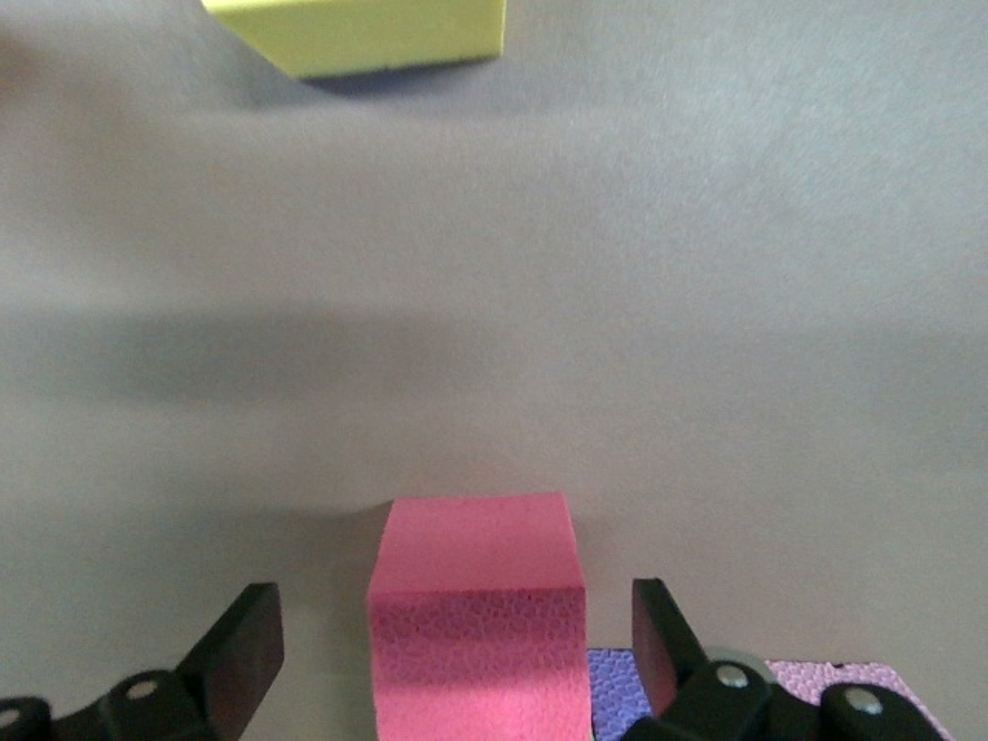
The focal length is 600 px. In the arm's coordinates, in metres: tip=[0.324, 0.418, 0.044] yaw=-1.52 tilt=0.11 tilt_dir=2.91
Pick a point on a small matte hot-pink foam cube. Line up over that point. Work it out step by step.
Small matte hot-pink foam cube: pixel (479, 590)
Spot straight below the gripper: (458, 590)
Gap right in the picture: about 0.006 m
Gap up in the picture: about 0.004 m
Picture right, in the arm's axes = (cos(yaw), sin(yaw)) = (cos(-1.52), sin(-1.52)) = (0.051, -0.999)
Picture up, in the arm's axes = (-sin(yaw), cos(yaw)) = (0.999, 0.051)
Move = gap right * picture right + gap up * picture up = 0.006 * (0.051, -0.999) + 0.004 * (0.999, 0.051) = (0.004, -0.006) m
Target = tip + move = (0.324, 0.418) + (0.004, -0.006) = (0.328, 0.412) m
Distance to move = sqrt(0.004^2 + (-0.006)^2) = 0.007 m
Already lined up (within 0.02 m)? 0.007 < 0.02, so yes
